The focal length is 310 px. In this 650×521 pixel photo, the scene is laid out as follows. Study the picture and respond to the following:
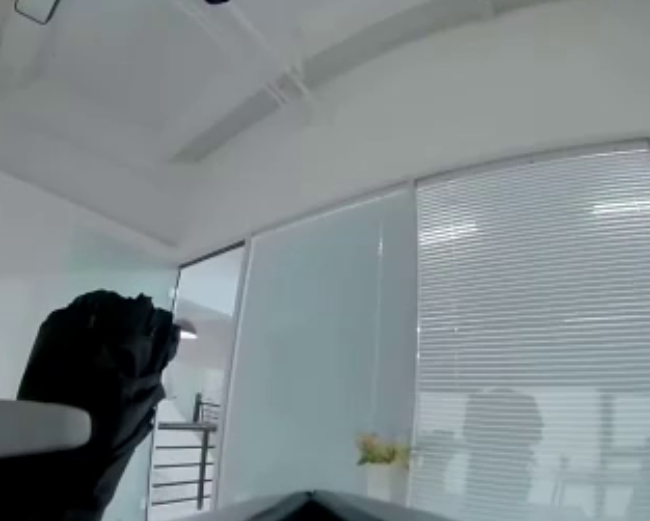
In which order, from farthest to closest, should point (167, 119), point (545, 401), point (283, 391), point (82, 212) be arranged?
point (167, 119) → point (82, 212) → point (283, 391) → point (545, 401)

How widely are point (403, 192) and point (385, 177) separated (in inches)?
5.63

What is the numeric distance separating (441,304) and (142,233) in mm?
2341

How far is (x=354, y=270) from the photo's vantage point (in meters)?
1.522

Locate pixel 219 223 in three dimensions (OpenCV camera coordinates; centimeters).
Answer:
(-79.6, -29.9, 236.6)

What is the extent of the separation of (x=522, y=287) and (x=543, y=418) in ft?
1.592

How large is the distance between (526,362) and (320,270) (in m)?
1.046

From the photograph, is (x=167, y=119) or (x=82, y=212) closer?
(x=82, y=212)

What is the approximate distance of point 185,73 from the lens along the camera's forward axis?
216.6 cm

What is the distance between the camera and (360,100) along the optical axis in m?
2.021

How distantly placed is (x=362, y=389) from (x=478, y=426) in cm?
50.0

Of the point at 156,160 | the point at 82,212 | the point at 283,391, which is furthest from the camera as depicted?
the point at 156,160

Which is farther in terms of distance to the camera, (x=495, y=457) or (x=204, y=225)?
(x=204, y=225)

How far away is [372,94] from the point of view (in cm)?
198.1

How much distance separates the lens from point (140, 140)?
2614mm

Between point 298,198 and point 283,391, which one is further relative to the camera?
point 298,198

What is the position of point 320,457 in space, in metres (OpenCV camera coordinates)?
(-0.023, 0.855, 1.189)

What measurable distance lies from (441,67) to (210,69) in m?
1.536

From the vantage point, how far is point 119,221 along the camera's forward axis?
2345mm

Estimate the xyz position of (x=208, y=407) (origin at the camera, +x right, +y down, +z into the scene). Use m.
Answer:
(-0.803, 0.964, 1.885)

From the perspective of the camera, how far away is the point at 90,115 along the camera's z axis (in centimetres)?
230.5

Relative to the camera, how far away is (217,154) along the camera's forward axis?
9.428ft

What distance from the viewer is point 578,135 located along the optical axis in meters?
1.151
